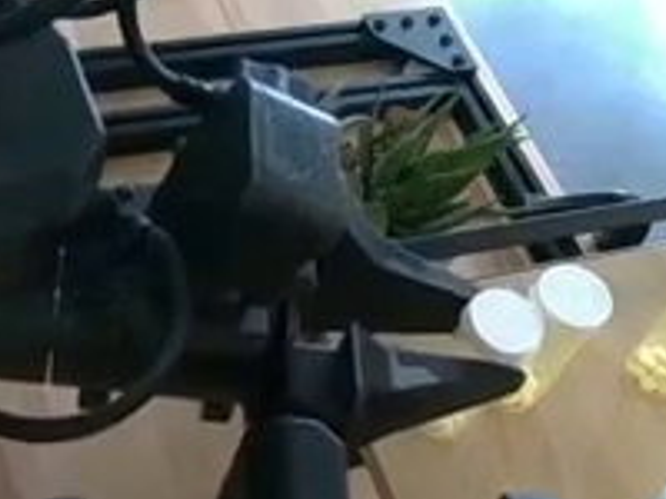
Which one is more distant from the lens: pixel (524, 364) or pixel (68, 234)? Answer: Pixel (524, 364)
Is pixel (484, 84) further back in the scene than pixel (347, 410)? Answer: Yes
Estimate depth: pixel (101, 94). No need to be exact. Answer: About 662 mm
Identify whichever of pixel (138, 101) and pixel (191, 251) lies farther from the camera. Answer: Pixel (138, 101)
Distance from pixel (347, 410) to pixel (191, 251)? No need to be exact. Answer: About 70 mm
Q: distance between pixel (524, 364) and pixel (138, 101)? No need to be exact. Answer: About 362 mm
